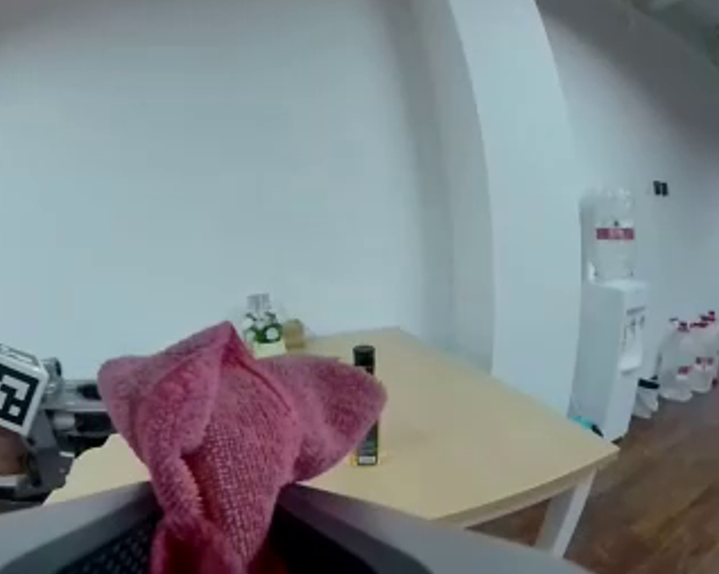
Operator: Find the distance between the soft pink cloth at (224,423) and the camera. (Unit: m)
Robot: 0.08 m.
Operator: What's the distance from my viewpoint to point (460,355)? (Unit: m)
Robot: 1.56 m.
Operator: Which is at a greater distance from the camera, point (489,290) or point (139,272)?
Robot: Point (489,290).
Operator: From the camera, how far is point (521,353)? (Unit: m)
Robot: 1.44 m.
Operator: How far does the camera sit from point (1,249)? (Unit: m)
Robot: 0.83 m.
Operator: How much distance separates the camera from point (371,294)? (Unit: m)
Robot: 1.44 m.
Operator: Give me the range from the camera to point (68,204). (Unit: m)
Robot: 0.94 m.
